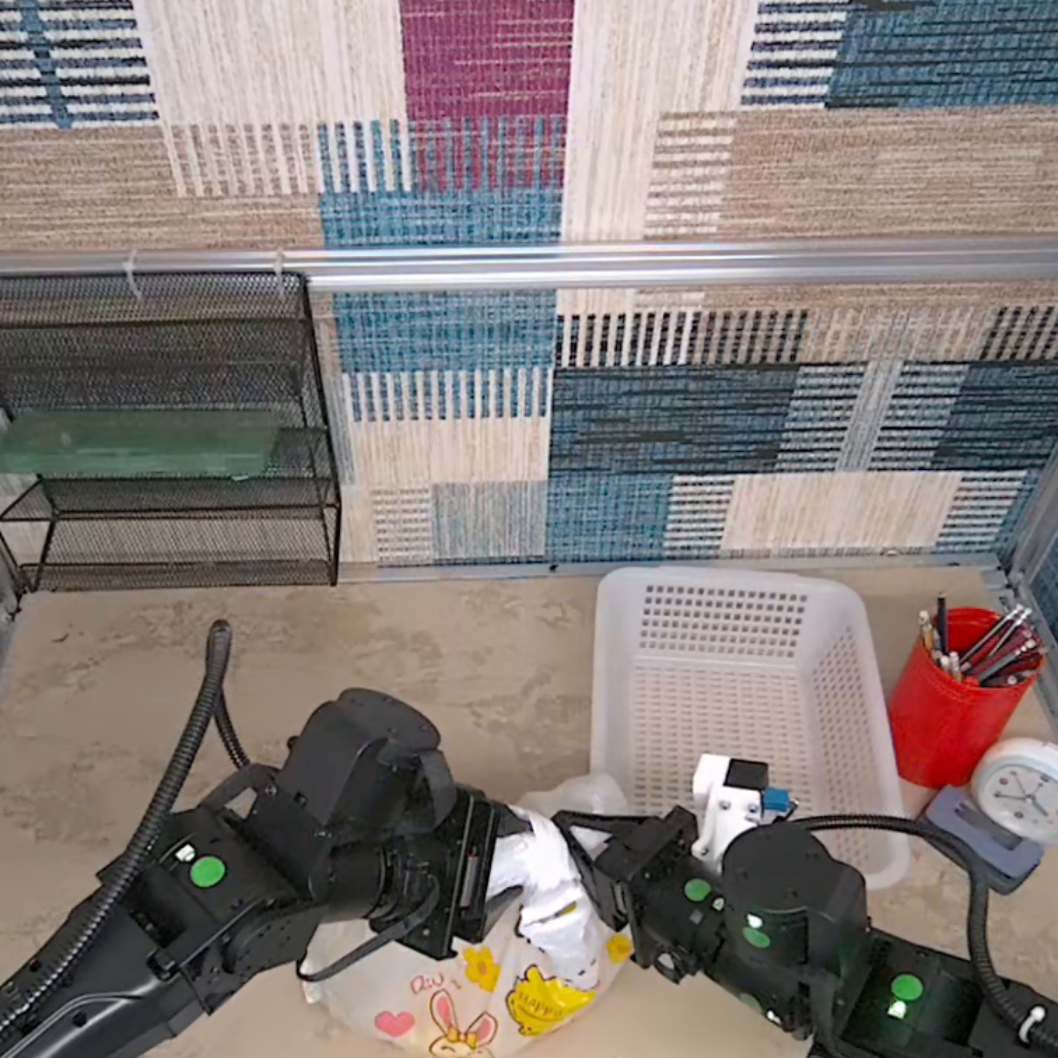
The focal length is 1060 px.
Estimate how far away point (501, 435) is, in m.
1.137
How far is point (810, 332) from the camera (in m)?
1.050
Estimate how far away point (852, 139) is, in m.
0.899
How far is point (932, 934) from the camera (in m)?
0.947
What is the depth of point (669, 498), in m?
1.212
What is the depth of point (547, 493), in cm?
119.9
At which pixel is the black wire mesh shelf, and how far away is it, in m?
(130, 423), 1.082 m
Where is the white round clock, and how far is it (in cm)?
(1046, 792), 96.2 cm
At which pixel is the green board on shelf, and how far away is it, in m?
(79, 444), 0.989 m
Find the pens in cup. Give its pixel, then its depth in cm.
(1008, 651), 97.0 cm
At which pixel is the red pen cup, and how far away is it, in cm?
(952, 729), 98.7 cm
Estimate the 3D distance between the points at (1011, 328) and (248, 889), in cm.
95.5
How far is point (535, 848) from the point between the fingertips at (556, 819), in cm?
5.5
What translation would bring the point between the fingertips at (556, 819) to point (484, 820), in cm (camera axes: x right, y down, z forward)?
-5.0, -1.4, -10.5
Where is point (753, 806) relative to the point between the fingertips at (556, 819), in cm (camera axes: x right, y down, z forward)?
12.7, -1.3, -3.5
